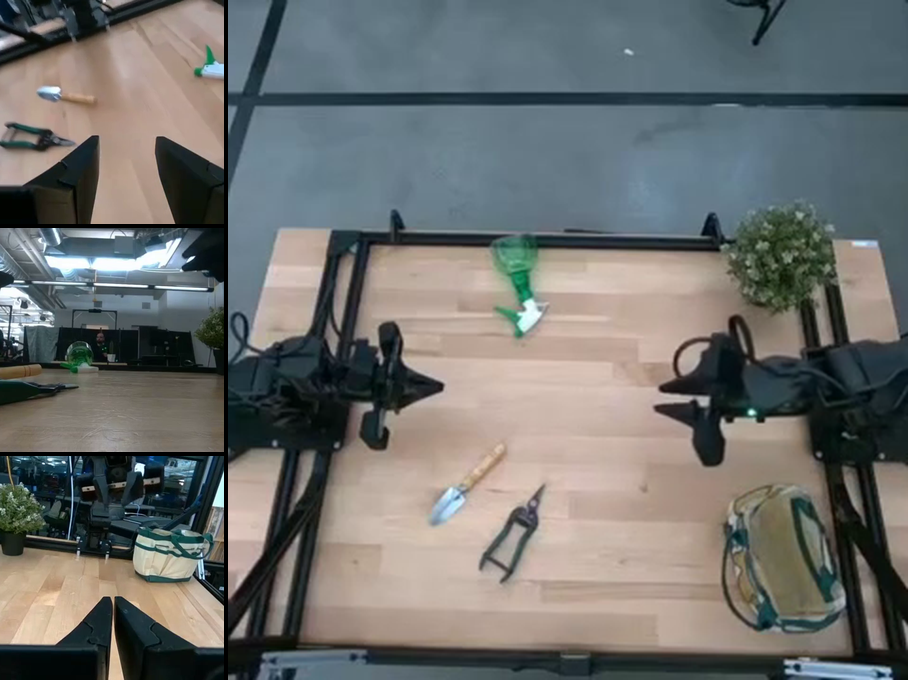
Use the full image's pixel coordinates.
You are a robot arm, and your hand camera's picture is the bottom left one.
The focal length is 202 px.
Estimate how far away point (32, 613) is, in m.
0.40
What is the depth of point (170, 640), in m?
0.06
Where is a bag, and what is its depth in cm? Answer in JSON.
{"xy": [168, 554], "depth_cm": 56.9}
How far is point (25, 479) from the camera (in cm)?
323.3
